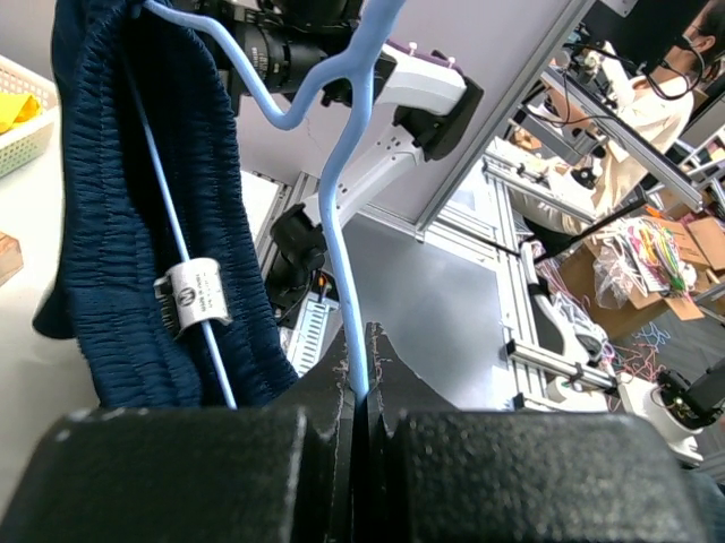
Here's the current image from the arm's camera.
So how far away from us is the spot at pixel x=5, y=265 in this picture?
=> 55.8 centimeters
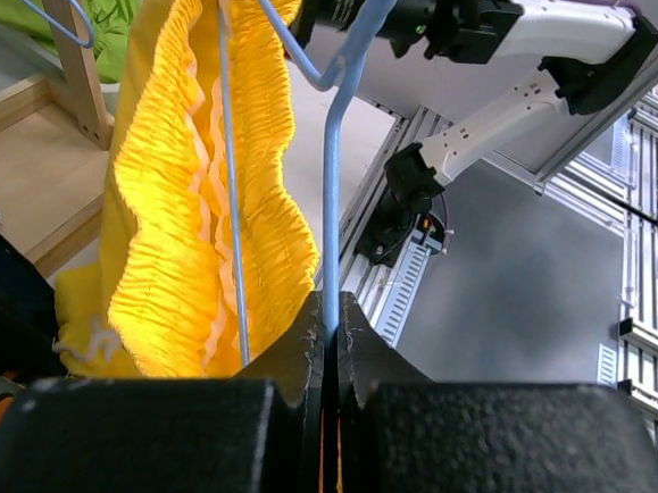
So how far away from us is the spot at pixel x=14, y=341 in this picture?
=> 39.9 centimeters
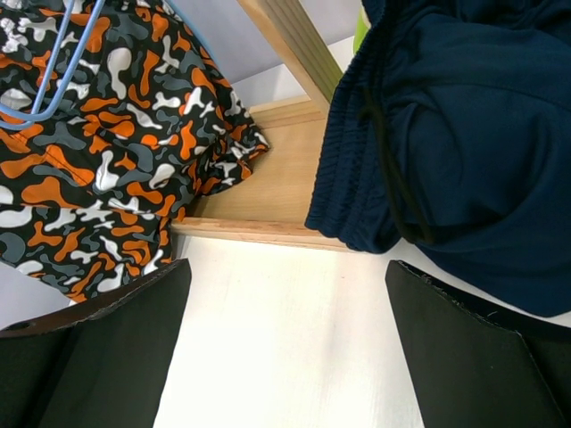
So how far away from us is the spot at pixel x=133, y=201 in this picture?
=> 49.4 centimeters
